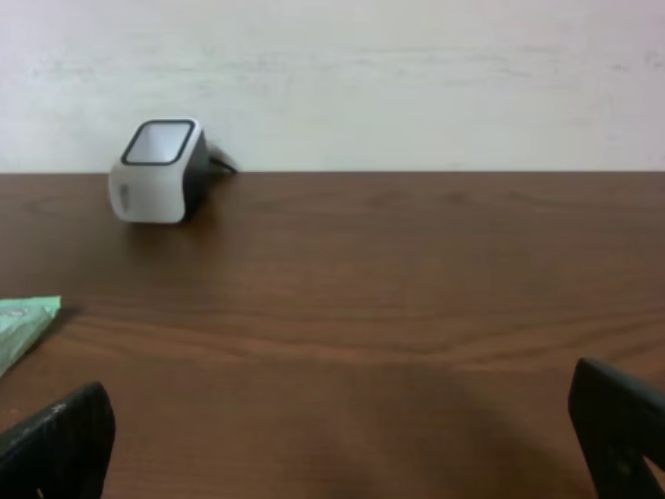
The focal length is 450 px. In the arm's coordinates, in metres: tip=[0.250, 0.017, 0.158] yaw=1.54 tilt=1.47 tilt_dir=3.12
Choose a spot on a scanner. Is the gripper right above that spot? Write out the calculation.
Scanner: at (160, 171)
Where the gripper would land: below the image
Offset right in the image ≈ -0.183 m
Offset up in the image ≈ 0.382 m
Image right, in the arm's axes = (cos(yaw), sin(yaw)) = (cos(1.54), sin(1.54)) = (0.031, 1.000)
Image up, in the arm's axes = (-sin(yaw), cos(yaw)) = (-1.000, 0.031)
Move = offset right × image right + offset up × image up = -0.183 × (0.031, 1.000) + 0.382 × (-1.000, 0.031) = (-0.388, -0.171) m
Goal = tip + move = (0.250, 0.017) + (-0.388, -0.171) = (-0.138, -0.154) m
Distance to move = √((-0.388)² + (-0.171)²) = 0.424 m
Lined up (within 0.02 m)? 0.424 ≥ 0.02, so no
